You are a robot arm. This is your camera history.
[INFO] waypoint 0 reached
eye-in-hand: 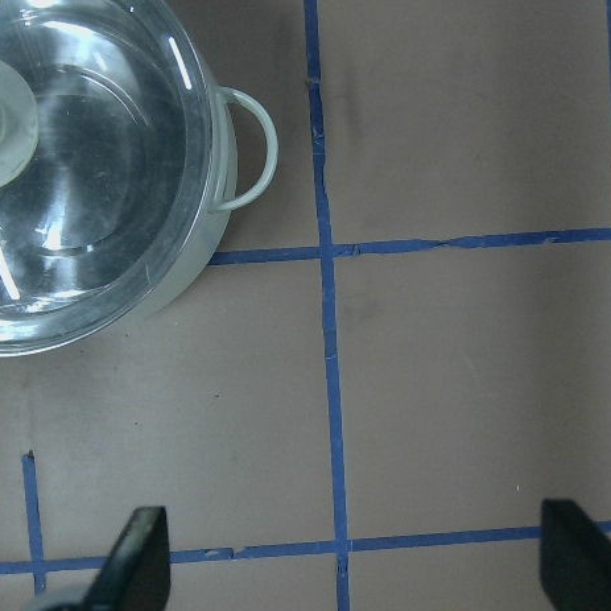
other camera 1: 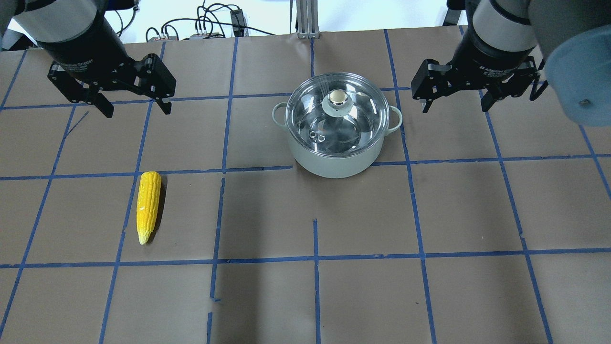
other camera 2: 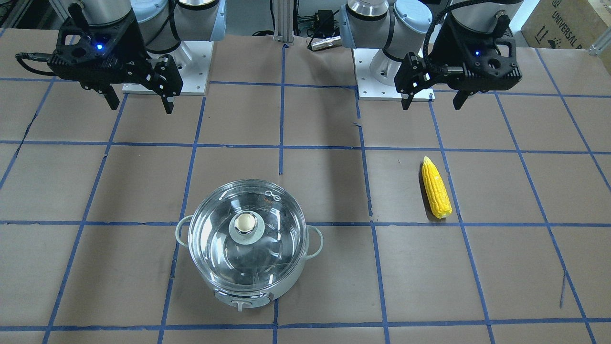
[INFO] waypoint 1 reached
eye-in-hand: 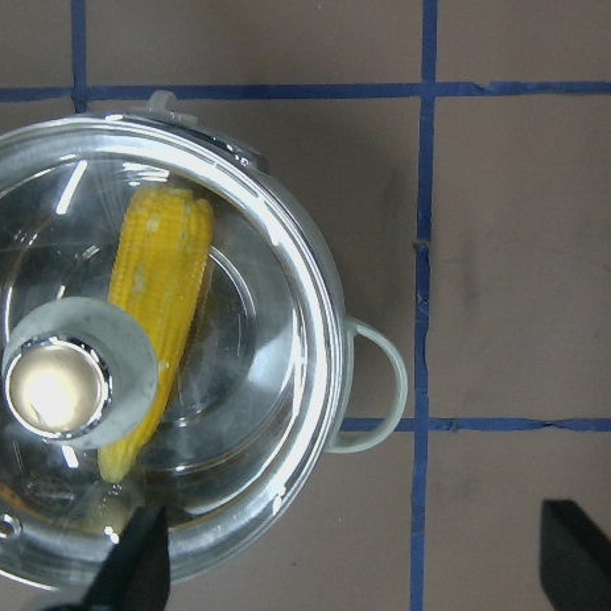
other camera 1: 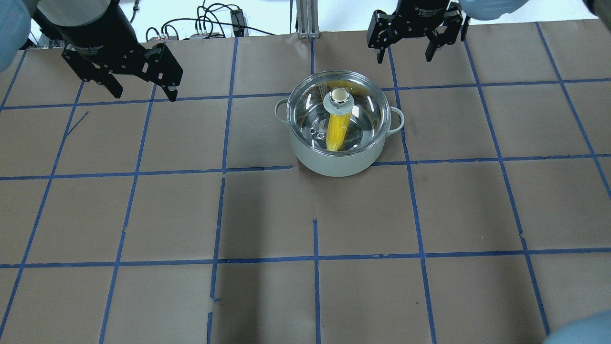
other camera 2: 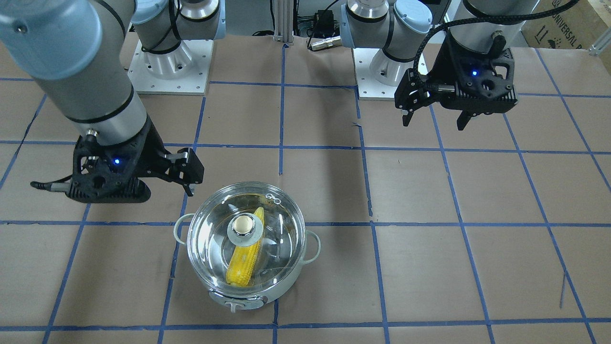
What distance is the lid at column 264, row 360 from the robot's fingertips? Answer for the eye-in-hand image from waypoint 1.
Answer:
247 mm
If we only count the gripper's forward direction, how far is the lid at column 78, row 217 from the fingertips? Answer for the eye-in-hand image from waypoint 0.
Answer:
244 mm
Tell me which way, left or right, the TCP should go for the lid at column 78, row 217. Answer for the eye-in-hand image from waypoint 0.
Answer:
left
